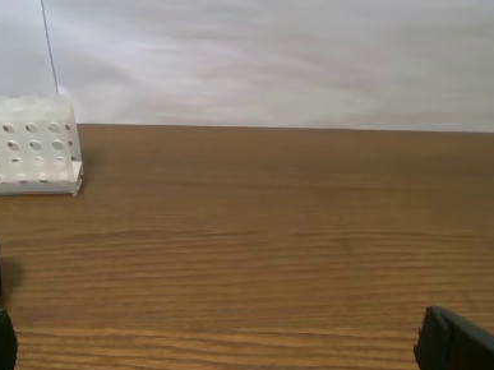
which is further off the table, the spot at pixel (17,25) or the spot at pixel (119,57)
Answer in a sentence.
Of the spot at pixel (17,25) and the spot at pixel (119,57), the spot at pixel (17,25) is higher.
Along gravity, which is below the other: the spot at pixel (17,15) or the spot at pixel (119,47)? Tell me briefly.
The one that's lower is the spot at pixel (119,47).
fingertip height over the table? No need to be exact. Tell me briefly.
The fingertips are 17cm off the table.
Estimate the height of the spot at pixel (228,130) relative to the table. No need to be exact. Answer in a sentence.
Measured up from the table, the spot at pixel (228,130) is at 0cm.
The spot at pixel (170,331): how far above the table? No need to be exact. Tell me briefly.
The spot at pixel (170,331) is 0cm above the table.
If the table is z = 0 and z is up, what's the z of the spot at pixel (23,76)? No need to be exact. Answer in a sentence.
Measured up from the table, the spot at pixel (23,76) is at 7cm.
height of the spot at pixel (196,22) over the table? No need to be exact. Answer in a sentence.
Relative to the table, the height of the spot at pixel (196,22) is 14cm.
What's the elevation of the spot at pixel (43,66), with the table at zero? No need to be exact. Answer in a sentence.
Measured up from the table, the spot at pixel (43,66) is at 8cm.
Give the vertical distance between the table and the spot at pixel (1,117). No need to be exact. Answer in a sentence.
Measured up from the table, the spot at pixel (1,117) is at 9cm.
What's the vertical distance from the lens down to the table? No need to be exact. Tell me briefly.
The lens's height over the table is 25cm.
